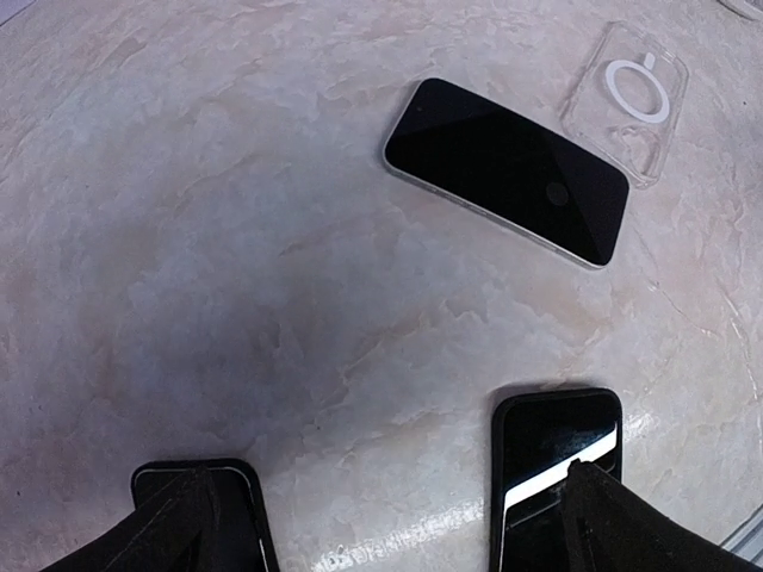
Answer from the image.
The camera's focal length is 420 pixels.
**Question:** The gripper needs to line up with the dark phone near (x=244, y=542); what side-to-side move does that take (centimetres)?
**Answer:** The lateral offset of the dark phone near (x=244, y=542) from the gripper fingertips is 7.2 cm left.

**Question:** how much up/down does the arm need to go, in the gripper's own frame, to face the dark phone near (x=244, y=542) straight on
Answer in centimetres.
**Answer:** To line the gripper up with the dark phone near (x=244, y=542) in its own frame, it must move 11.0 cm down.

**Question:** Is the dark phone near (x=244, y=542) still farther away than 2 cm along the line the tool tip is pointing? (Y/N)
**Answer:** Y

